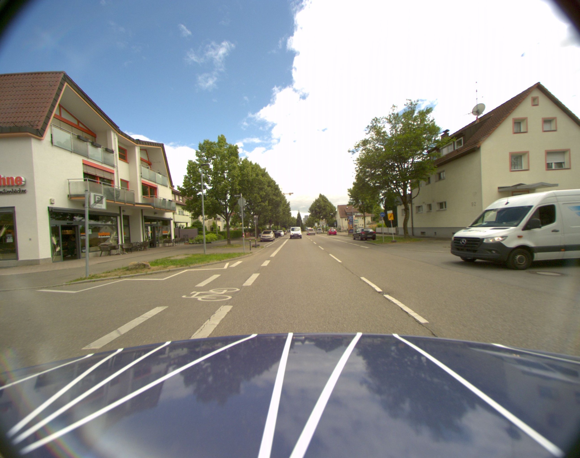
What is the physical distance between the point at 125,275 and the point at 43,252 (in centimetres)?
731

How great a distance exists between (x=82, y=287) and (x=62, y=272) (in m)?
3.80

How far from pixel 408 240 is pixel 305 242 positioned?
10.9m

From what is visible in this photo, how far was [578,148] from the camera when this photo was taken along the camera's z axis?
14735 millimetres

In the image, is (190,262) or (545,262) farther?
(190,262)

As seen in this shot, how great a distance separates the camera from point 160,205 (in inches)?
759

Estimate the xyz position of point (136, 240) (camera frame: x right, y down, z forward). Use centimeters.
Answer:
(-1376, 86, 1815)

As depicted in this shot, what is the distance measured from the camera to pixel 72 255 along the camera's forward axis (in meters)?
15.3

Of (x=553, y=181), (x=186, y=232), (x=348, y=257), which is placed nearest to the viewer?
(x=348, y=257)

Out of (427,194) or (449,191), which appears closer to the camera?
(449,191)

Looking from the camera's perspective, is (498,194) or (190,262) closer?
(190,262)

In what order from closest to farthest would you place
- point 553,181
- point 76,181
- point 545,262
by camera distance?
point 545,262 < point 76,181 < point 553,181

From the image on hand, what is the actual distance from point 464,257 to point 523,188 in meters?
11.7

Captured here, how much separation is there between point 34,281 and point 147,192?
1409 cm

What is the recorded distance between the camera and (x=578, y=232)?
6516 millimetres

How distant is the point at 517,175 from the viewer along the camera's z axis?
1487 cm

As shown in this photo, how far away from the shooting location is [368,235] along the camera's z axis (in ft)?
76.1

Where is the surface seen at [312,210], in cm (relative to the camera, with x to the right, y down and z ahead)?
(680, -658, 6600)

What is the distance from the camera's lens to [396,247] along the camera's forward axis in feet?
50.4

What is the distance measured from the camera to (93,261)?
12179mm

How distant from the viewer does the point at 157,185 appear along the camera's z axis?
19471mm

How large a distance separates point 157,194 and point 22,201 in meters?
10.9

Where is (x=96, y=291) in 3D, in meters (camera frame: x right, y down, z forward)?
(-6.06, 1.87, 6.33)
